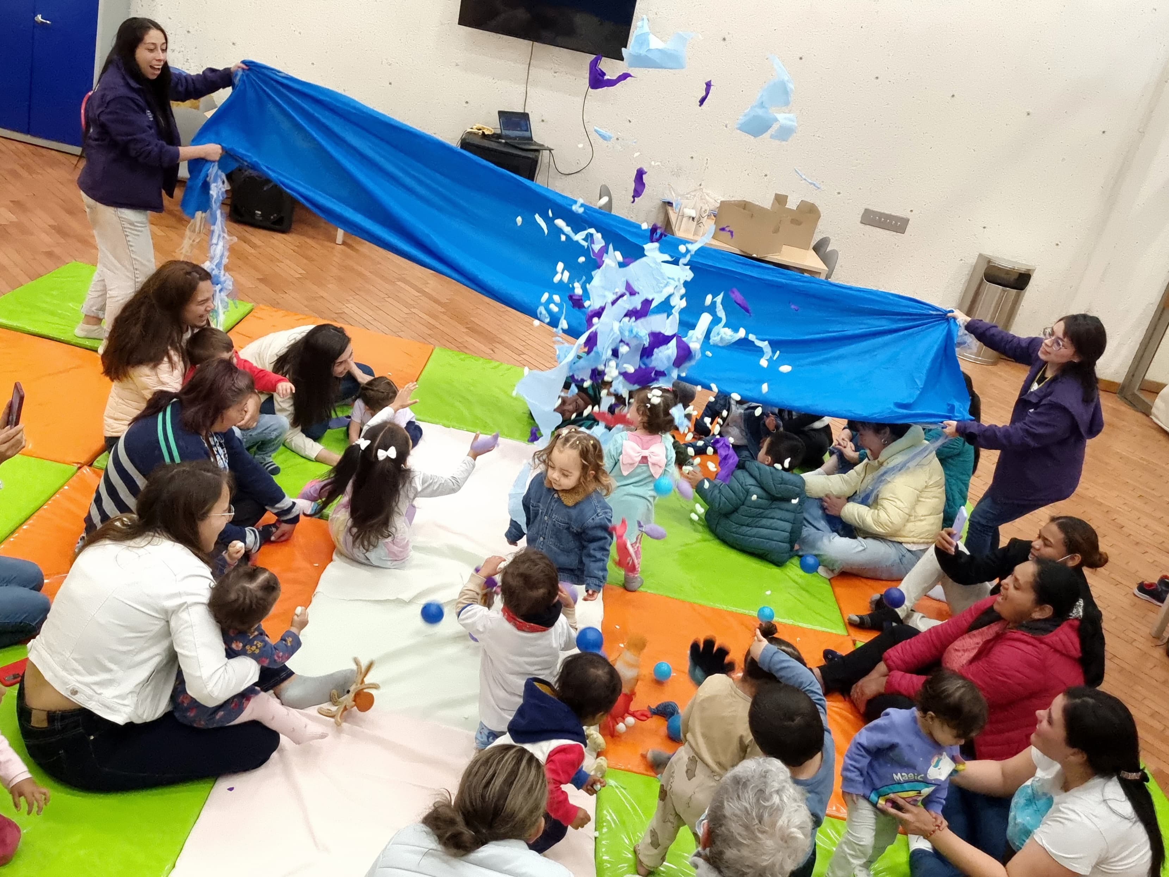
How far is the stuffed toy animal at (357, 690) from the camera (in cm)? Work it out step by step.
Endpoints: (372, 659), (330, 718)
True size ≈ 18.9 cm
Size in the image = √((372 - 330)² + (718 - 659)²) = 72 px
Focal length ≈ 960 px
Depth = focal length · true size / size in the image = 960 · 18.9 / 72 = 252.0 cm
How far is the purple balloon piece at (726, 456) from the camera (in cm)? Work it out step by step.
Endpoints: (722, 436), (728, 482)
True size ≈ 18.9 cm
Size in the image = √((728 - 722)² + (482 - 436)²) = 46 px
Depth = focal length · true size / size in the image = 960 · 18.9 / 46 = 394.4 cm
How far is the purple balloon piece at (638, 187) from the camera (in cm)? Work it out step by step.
Endpoints: (637, 168), (633, 203)
True size ≈ 11.9 cm
Size in the image = √((637 - 633)² + (203 - 168)²) = 35 px
Depth = focal length · true size / size in the image = 960 · 11.9 / 35 = 326.4 cm
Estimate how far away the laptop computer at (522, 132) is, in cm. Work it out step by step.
Endpoints: (498, 111), (550, 149)
True size ≈ 42.9 cm
Size in the image = √((550 - 498)² + (149 - 111)²) = 64 px
Depth = focal length · true size / size in the image = 960 · 42.9 / 64 = 643.5 cm
